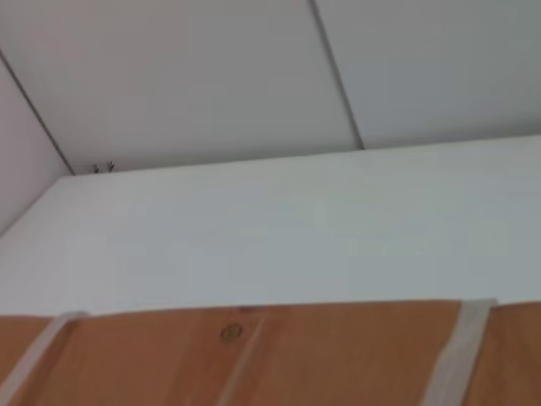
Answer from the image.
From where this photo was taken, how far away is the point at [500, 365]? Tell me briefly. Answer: It's roughly 0.429 meters from the lens.
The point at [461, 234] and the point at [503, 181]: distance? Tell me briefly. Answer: Just about 0.070 meters.
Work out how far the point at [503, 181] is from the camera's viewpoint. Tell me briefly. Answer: It's 0.614 meters away.
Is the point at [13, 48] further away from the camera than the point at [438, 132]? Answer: Yes
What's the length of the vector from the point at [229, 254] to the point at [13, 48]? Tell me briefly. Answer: ~0.387 meters
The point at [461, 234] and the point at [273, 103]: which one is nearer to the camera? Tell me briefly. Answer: The point at [461, 234] is closer.
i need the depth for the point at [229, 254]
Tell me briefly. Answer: Close to 0.674 meters.
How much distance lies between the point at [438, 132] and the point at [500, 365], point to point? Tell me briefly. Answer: Straight line: 0.320 meters.
